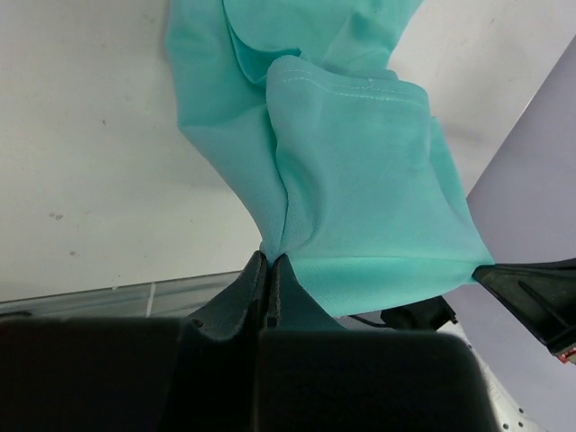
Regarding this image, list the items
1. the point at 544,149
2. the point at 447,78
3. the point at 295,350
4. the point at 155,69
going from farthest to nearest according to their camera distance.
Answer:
the point at 544,149
the point at 447,78
the point at 155,69
the point at 295,350

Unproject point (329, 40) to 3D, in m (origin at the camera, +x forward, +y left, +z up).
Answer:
(0.300, -0.037, 0.153)

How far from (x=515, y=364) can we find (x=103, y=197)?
0.821m

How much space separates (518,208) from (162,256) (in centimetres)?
69.6

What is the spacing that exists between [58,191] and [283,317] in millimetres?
251

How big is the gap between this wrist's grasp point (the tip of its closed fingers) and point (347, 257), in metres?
0.053

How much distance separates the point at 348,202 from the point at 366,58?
0.208m

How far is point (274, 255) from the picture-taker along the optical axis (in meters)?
0.136

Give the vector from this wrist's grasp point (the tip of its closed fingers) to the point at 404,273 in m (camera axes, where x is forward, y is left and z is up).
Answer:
(0.070, -0.080, -0.017)

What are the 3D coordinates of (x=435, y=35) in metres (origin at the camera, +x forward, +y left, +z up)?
(0.394, -0.168, 0.206)

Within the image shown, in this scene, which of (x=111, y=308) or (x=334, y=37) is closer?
(x=334, y=37)

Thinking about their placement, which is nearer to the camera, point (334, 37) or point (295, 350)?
point (295, 350)

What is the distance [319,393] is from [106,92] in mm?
267

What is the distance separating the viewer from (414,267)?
22.5 centimetres

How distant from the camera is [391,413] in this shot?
28mm

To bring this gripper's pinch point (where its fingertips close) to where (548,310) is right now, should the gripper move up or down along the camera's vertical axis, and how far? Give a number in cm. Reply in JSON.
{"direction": "down", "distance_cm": 6.0}

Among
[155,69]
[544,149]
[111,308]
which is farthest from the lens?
[544,149]

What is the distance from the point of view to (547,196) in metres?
0.670

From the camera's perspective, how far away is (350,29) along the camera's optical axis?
0.310m

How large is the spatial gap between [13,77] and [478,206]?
2.659 ft

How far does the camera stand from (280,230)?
0.476 feet

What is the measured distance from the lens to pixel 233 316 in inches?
3.16

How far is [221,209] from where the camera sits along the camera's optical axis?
363 mm

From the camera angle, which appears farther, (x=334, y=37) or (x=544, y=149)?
(x=544, y=149)

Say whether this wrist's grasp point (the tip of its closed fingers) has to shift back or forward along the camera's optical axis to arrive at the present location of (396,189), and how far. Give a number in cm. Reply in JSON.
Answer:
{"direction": "forward", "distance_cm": 6.2}

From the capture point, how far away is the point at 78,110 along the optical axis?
0.237m

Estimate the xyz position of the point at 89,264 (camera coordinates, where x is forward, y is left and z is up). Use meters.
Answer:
(0.311, 0.175, -0.041)
